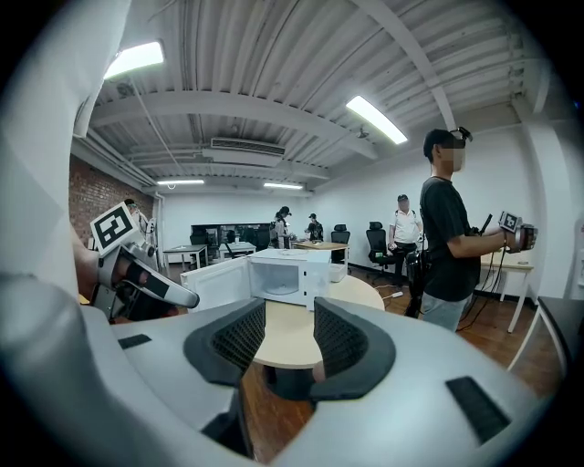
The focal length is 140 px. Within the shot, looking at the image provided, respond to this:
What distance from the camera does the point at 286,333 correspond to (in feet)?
1.54

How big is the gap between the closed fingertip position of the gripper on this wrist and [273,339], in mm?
481

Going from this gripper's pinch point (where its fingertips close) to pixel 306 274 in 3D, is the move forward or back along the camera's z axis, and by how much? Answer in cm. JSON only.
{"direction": "forward", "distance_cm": 52.7}

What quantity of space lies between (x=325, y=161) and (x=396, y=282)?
3449 mm

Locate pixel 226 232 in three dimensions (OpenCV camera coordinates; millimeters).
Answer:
(-2201, 18, 4515)

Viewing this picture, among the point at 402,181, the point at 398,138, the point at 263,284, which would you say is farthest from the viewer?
the point at 402,181

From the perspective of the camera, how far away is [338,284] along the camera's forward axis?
0.91 m

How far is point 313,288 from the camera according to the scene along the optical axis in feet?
1.95

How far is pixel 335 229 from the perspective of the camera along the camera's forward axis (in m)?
3.52

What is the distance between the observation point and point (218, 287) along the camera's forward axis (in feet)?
1.82

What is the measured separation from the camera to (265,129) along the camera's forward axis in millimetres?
2229

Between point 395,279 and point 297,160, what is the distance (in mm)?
3663

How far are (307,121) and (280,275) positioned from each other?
228.2 cm

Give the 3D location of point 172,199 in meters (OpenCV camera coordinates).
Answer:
(-3.937, -1.085, 3.736)

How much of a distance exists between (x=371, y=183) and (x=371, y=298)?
3.08 m

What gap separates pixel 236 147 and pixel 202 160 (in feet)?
3.58

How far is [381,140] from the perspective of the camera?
7.770 feet

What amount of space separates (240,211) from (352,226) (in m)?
3.66

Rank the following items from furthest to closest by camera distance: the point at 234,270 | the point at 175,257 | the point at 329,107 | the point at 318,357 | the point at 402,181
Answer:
the point at 175,257
the point at 402,181
the point at 329,107
the point at 234,270
the point at 318,357

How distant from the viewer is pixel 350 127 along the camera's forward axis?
2.13 meters

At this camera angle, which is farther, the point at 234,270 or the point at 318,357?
the point at 234,270

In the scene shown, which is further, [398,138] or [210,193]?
[210,193]

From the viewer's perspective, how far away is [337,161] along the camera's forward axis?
11.928 feet

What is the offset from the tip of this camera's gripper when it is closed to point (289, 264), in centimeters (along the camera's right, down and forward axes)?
(0.3, 10.6, 55.5)

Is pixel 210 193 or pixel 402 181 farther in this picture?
pixel 210 193

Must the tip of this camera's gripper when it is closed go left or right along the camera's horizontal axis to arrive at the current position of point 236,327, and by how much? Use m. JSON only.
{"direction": "left", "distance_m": 0.025}

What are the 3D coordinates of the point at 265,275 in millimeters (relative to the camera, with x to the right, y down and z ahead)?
(-166, 301, 902)
